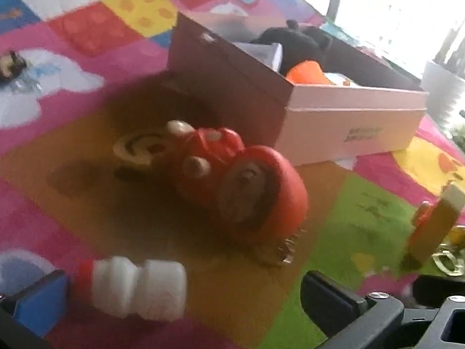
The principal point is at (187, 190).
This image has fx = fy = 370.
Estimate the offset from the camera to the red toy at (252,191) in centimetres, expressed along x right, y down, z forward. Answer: (3.4, 0.4, 17.9)
